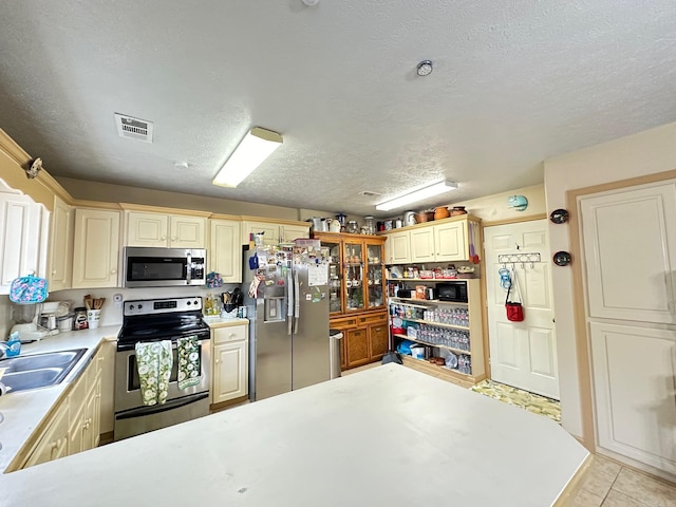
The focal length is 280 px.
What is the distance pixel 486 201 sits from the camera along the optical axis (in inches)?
150

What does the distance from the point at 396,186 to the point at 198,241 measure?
94.9 inches

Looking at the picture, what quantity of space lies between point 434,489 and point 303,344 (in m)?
2.85

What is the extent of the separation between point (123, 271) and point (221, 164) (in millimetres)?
1580

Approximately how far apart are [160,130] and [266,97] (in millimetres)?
891

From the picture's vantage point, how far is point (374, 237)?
473 centimetres

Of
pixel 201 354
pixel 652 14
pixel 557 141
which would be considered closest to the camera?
pixel 652 14

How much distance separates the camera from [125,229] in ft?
9.65

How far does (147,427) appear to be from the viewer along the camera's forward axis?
255 cm

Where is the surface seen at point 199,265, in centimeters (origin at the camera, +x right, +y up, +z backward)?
(-162, -14, -329)

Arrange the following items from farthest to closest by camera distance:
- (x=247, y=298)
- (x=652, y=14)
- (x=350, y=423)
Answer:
(x=247, y=298), (x=652, y=14), (x=350, y=423)

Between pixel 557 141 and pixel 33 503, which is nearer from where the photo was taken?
pixel 33 503

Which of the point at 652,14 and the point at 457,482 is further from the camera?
the point at 652,14

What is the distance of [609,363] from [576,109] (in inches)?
74.0

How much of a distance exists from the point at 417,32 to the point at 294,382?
10.8 feet

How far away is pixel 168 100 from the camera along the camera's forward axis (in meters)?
1.64

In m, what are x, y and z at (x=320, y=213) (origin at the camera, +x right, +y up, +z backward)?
(-0.28, 0.64, -4.59)

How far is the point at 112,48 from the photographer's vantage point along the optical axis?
49.6 inches

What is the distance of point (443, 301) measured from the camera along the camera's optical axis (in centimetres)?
397

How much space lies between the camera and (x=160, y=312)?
10.5ft

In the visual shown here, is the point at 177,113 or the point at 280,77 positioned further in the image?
the point at 177,113

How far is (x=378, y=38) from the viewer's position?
4.06 feet

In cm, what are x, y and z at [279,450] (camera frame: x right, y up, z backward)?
(-16, -55, -78)
